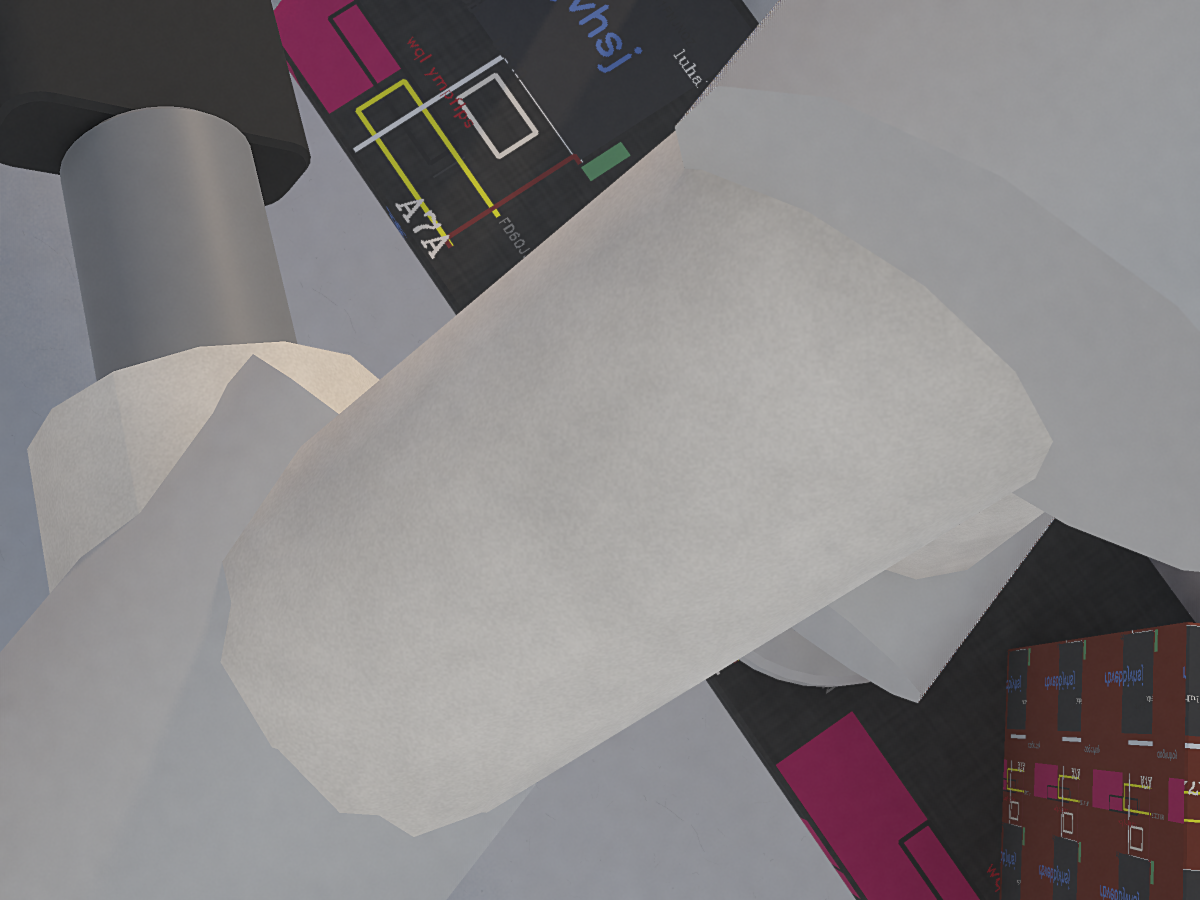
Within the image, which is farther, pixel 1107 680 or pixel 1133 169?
pixel 1107 680

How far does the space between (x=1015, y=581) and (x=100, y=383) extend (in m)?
0.505

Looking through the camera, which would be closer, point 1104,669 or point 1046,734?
point 1104,669

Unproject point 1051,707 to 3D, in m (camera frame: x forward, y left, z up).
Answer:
(0.643, -0.188, -0.107)

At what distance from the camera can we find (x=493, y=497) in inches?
9.90

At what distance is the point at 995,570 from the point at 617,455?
12.28 inches

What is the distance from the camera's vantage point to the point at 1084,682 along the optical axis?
1.978 ft

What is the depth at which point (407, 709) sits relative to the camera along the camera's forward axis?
10.68 inches

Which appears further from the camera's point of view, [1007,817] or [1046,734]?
[1007,817]

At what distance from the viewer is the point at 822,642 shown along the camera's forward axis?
575mm

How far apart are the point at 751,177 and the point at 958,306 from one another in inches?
1.40

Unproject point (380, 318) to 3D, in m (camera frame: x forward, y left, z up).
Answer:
(1.505, 0.214, 0.128)

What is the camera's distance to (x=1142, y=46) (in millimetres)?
174

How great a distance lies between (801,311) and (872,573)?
6.0cm

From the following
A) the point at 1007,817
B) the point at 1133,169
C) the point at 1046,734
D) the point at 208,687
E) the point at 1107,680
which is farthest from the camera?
the point at 1007,817

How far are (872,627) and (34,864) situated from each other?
0.954ft

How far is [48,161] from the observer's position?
1.246 ft

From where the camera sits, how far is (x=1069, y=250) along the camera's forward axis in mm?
175

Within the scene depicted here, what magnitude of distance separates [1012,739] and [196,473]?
49.1 cm

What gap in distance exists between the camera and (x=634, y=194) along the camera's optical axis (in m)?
0.248

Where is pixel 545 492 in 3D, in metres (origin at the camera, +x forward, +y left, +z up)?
(0.247, 0.009, -0.007)

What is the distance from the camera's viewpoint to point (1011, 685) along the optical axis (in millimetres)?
707

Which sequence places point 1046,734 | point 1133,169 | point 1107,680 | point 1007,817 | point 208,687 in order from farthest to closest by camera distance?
point 1007,817, point 1046,734, point 1107,680, point 208,687, point 1133,169
